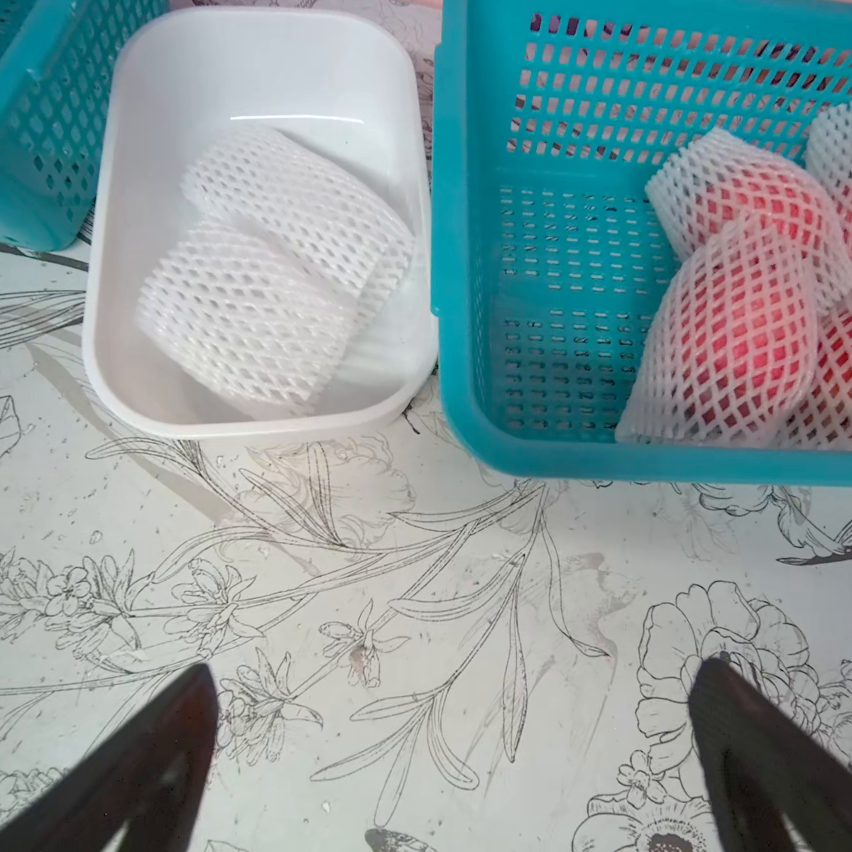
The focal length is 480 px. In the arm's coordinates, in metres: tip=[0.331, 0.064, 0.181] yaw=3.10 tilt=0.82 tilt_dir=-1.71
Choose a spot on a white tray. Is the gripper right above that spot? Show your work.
White tray: pixel (263, 60)
Going straight down, the gripper lands at: (424, 639)
Error right in the image: about -0.114 m
Error up in the image: about 0.321 m
Image right, in the arm's axes = (cos(yaw), sin(yaw)) = (cos(3.10), sin(3.10)) = (-0.999, 0.042)
Image up, in the arm's axes = (-sin(yaw), cos(yaw)) = (-0.042, -0.999)
Move = error right * image right + error up * image up = -0.114 * (-0.999, 0.042) + 0.321 * (-0.042, -0.999) = (0.100, -0.325) m
New position = tip + move = (0.331, 0.064) + (0.100, -0.325) = (0.431, -0.261) m
Length of the move = sqrt(0.100^2 + (-0.325)^2) = 0.340 m
Lined up (within 0.02 m)? 0.340 >= 0.02, so no
